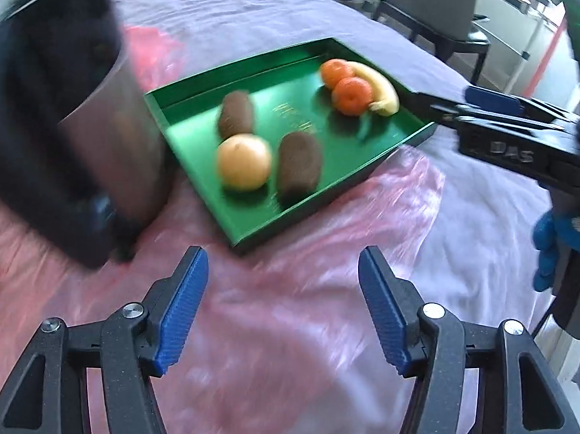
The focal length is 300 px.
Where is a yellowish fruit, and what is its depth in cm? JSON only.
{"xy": [242, 155], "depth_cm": 26.0}
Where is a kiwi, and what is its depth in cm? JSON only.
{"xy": [237, 113], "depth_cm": 29.7}
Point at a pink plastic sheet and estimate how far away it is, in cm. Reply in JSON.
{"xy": [283, 321], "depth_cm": 19.5}
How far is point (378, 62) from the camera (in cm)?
43.9
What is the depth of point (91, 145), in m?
0.159
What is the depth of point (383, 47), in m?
0.485
